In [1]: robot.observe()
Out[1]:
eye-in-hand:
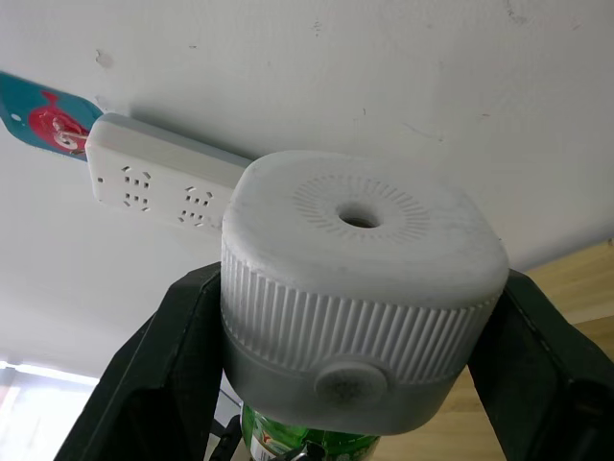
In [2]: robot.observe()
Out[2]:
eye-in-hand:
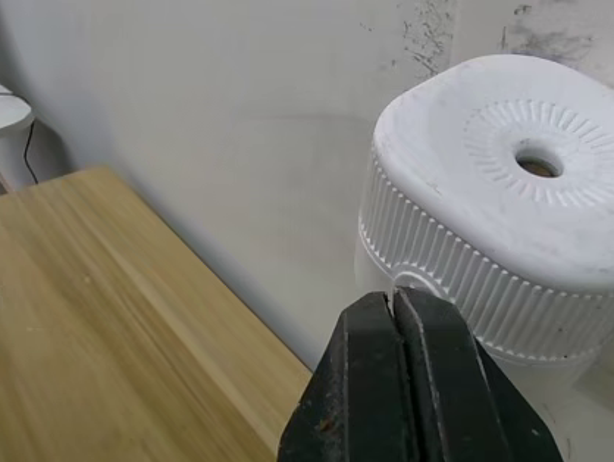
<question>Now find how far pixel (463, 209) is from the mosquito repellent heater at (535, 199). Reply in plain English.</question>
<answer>The mosquito repellent heater at (535, 199) and pixel (463, 209) are 1.3 centimeters apart.</answer>
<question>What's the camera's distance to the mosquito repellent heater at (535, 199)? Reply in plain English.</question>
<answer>In this image, the depth of the mosquito repellent heater at (535, 199) is roughly 9.4 centimeters.</answer>
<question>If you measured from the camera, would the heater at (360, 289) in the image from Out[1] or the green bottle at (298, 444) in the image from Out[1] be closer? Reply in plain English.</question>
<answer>Of the heater at (360, 289) in the image from Out[1] and the green bottle at (298, 444) in the image from Out[1], the one in front from the camera's view is the heater.</answer>
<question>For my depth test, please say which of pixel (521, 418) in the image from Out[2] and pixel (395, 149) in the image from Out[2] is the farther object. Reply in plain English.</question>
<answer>Looking at pixel (521, 418) in the image from Out[2] and pixel (395, 149) in the image from Out[2], the one further back is pixel (395, 149) in the image from Out[2].</answer>
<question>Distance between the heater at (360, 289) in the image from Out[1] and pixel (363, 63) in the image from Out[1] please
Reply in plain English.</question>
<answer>The distance from the heater at (360, 289) in the image from Out[1] to pixel (363, 63) in the image from Out[1] is 15.8 centimeters.</answer>
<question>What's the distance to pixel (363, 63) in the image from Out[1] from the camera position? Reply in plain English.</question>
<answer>Pixel (363, 63) in the image from Out[1] is at a depth of 18.8 centimeters.</answer>
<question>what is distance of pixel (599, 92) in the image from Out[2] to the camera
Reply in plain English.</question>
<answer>The distance from the camera to pixel (599, 92) in the image from Out[2] is 11.4 centimeters.</answer>
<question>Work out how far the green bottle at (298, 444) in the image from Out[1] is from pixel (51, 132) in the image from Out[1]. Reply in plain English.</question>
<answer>The real-world distance between the green bottle at (298, 444) in the image from Out[1] and pixel (51, 132) in the image from Out[1] is approximately 28.5 centimeters.</answer>
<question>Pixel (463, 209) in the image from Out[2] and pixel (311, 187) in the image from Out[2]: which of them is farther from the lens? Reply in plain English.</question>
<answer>Between pixel (463, 209) in the image from Out[2] and pixel (311, 187) in the image from Out[2], the greater distance from the camera belongs to pixel (311, 187) in the image from Out[2].</answer>
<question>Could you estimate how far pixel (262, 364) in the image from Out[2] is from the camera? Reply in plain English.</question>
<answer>The depth of pixel (262, 364) in the image from Out[2] is 39.2 centimeters.</answer>
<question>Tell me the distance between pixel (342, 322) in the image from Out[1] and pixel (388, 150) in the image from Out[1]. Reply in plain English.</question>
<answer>The straight-line distance between pixel (342, 322) in the image from Out[1] and pixel (388, 150) in the image from Out[1] is 19.1 centimeters.</answer>
